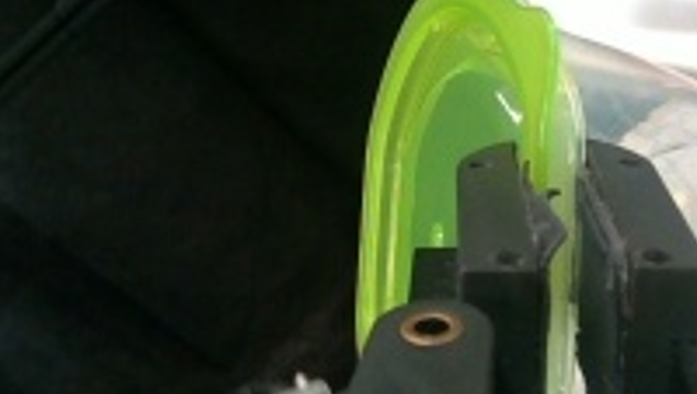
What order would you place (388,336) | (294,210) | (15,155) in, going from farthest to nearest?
(294,210) → (15,155) → (388,336)

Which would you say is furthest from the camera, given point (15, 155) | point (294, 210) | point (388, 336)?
point (294, 210)

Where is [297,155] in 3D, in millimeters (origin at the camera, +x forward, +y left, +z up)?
(1328, 81, 72)

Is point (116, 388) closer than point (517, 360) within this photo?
No

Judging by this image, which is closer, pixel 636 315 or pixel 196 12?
pixel 636 315

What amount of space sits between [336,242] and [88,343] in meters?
0.418

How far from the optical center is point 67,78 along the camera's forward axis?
1.181 meters

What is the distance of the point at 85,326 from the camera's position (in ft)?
4.168

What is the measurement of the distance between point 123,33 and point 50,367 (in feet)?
1.727

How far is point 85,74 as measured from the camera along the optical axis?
1188mm

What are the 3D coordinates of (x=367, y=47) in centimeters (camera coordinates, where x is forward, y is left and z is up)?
(128.9, -3.5, 25.4)

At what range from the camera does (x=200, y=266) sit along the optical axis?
4.283 feet

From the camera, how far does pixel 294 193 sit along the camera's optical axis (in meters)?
1.337

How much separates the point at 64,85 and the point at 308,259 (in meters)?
0.473

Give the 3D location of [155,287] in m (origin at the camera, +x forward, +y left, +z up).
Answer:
(1.290, 0.300, -0.143)

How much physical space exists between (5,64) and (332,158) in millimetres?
504

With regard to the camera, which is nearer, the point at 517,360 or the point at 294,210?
the point at 517,360

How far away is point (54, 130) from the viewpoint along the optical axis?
1.191m

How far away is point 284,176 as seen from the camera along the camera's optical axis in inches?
52.20

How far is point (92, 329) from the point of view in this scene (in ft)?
4.186

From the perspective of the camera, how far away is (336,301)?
138.0 centimetres

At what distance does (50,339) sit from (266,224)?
0.363 metres

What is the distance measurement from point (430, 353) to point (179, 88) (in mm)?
1216
